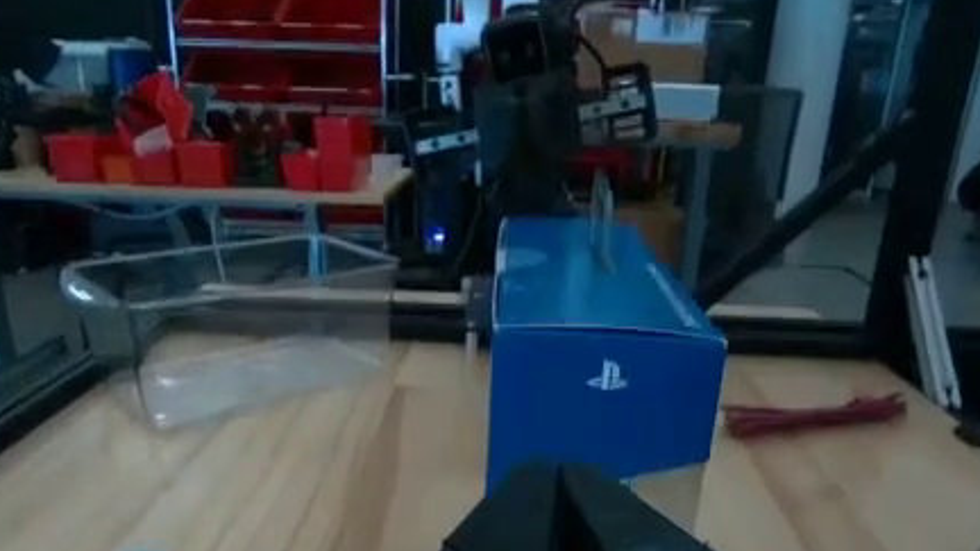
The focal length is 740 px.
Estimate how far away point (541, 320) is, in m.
0.205
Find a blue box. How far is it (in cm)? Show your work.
Position in the image: (606, 338)
Edge pixels: (493, 352), (724, 360)
Span in the image = sqrt((724 - 493)^2 + (360 - 352)^2) = 231 px
Real span ≈ 6.4 cm
Distance = focal length * real span / span in the image = 740 * 6.4 / 231 = 20.5 cm
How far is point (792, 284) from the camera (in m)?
3.437
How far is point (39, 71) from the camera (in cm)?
447.2
